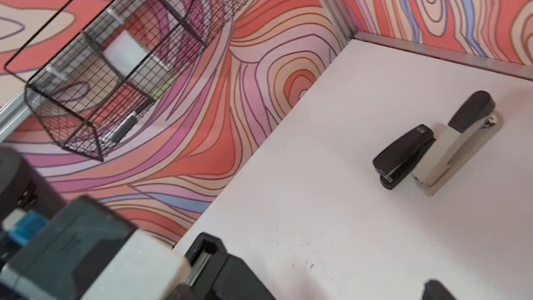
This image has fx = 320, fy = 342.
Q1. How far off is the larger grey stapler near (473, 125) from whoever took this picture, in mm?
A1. Roughly 439 mm.

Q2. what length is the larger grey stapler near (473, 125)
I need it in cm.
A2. It's 15 cm long.

